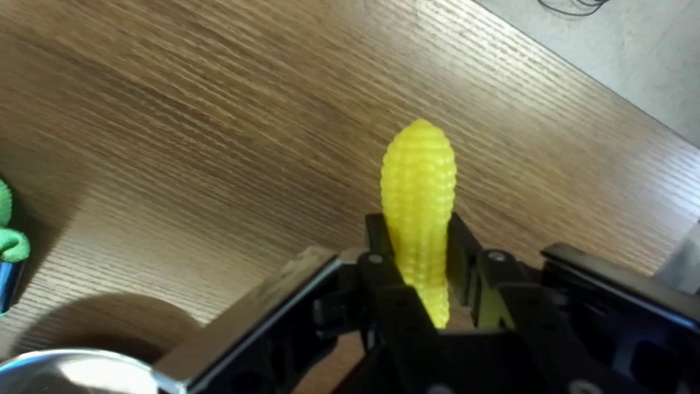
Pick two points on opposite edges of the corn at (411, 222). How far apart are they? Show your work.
Actual size ≈ 2.4 cm
Edge pixels: (385, 221), (447, 224)
Size in pixels = √((447 − 385)² + (224 − 221)²) = 62 px
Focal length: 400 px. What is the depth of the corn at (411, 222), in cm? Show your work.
Depth = focal length × actual size / size in pixels = 400 × 2.4 / 62 = 15.5 cm
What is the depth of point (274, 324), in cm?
9.6
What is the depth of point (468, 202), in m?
0.252
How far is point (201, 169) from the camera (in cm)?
22.9
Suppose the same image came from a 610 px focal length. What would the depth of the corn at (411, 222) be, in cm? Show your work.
Depth = focal length × actual size / size in pixels = 610 × 2.4 / 62 = 23.6 cm
